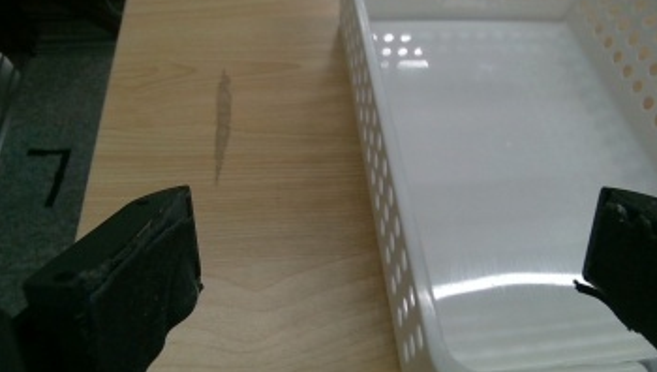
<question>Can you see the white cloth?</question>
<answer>no</answer>
<question>Taking 13 cm as the threshold, is the spot at (243,322) beyond it from the camera?</question>
<answer>yes</answer>
<question>The spot at (457,185) or the spot at (413,19): which one is farther away from the camera? Answer in a sentence.</question>
<answer>It's the spot at (413,19).</answer>
<question>From the white basket near (552,158), how far is the spot at (188,102)? Answer in a sentence.</question>
<answer>My estimate is 23.9 cm.</answer>
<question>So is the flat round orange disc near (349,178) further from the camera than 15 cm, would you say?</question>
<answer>No flat round orange disc in view, so I can't say.</answer>
